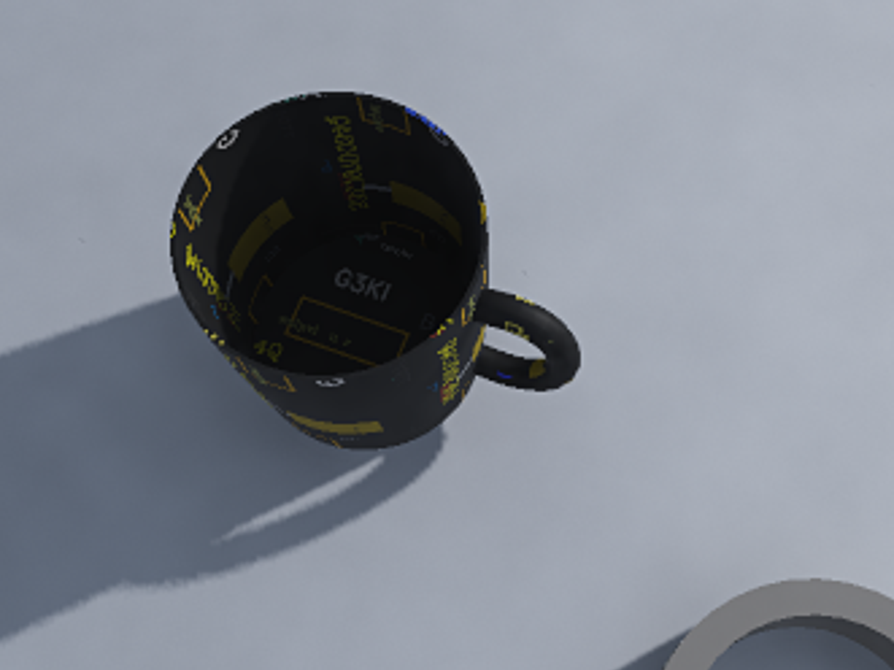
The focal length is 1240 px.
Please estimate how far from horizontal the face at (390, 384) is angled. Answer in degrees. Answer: 88°.
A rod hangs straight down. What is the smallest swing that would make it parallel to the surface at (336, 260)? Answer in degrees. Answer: 90°.
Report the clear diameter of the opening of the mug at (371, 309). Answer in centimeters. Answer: 8 centimeters.
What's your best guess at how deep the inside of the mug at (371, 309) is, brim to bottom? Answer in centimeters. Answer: 8 centimeters.
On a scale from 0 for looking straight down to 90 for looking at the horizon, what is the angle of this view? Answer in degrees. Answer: 22°.
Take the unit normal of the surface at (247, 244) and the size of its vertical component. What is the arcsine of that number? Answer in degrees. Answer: 4°.
